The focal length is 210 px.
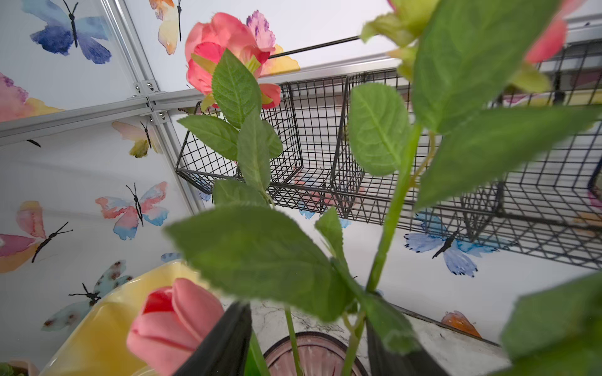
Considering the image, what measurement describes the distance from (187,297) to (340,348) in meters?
0.132

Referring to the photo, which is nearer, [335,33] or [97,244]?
[335,33]

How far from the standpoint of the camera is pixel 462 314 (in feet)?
1.188

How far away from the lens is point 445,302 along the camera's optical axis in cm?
37.0

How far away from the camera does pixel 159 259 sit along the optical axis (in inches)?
22.16

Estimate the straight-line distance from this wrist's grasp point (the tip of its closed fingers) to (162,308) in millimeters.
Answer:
65

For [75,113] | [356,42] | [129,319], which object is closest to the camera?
[129,319]

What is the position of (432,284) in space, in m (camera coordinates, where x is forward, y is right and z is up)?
(0.370, 0.229, -0.161)

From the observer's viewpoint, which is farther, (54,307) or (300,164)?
(54,307)

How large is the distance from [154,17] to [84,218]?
1.325 ft

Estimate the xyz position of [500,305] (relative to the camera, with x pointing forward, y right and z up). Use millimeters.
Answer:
(327, 309, -173)

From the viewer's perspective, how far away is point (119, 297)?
234 millimetres

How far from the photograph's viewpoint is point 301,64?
326 millimetres

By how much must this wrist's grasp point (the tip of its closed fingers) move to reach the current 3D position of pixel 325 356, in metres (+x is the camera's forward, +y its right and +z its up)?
(0.076, 0.018, -0.078)

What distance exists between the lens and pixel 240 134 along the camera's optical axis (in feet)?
0.515

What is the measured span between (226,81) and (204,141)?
0.052 metres

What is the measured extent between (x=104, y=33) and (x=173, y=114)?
174mm

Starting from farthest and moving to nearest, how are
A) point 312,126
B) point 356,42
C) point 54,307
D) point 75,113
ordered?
point 54,307
point 75,113
point 312,126
point 356,42

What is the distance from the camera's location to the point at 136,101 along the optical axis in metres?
0.456

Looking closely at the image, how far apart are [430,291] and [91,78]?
74.9 centimetres

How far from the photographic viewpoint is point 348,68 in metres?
0.265

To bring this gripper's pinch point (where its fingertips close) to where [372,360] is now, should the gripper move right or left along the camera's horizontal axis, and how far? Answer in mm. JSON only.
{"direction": "right", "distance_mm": 29}

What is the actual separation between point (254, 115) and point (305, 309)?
0.473ft

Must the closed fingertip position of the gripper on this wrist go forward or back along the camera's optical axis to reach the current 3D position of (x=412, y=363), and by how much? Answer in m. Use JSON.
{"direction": "back", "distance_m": 0.035}

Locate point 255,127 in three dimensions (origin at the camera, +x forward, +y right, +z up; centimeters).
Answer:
(16.6, -3.7, 4.3)

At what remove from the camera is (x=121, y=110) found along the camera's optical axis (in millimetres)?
441

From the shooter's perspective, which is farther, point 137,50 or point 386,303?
point 137,50
